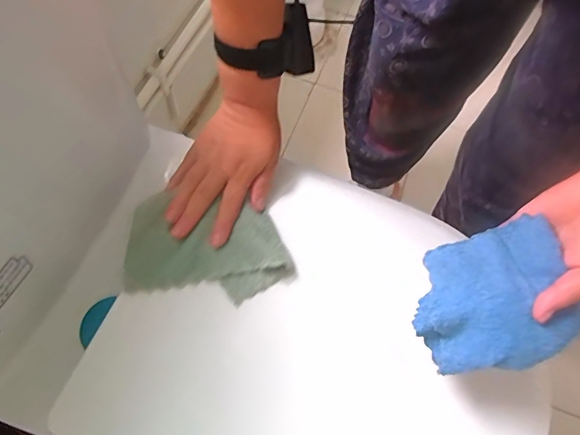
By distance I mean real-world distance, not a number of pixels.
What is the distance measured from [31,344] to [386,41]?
0.54 m

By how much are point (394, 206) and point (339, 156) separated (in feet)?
2.21

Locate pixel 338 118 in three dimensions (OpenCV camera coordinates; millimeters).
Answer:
(128, -261, 1121)

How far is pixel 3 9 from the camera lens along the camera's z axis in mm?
300

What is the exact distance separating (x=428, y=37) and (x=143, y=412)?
521 mm

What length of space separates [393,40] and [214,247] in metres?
0.34

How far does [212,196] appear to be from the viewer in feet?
1.42

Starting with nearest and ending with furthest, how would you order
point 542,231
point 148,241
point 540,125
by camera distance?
1. point 542,231
2. point 148,241
3. point 540,125

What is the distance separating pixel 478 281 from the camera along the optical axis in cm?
34.2

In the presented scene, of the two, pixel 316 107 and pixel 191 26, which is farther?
pixel 316 107

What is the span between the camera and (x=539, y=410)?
408 mm

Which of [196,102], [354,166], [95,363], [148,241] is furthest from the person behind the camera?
[196,102]

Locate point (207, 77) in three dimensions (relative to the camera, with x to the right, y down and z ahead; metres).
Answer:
(-0.207, -0.352, 1.066)

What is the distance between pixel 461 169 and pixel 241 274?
41.9 centimetres

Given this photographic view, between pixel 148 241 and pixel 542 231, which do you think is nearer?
pixel 542 231

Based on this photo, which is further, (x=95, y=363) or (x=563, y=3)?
(x=563, y=3)

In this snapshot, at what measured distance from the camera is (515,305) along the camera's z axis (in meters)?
0.33

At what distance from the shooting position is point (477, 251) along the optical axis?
36.1 cm

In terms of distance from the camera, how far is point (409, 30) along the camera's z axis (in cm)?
52.4

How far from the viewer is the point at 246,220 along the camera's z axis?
0.44m

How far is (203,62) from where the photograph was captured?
996 mm

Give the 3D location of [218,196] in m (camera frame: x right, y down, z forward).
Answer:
(-0.074, -0.021, 0.436)

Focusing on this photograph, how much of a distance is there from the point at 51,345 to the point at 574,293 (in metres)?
0.49
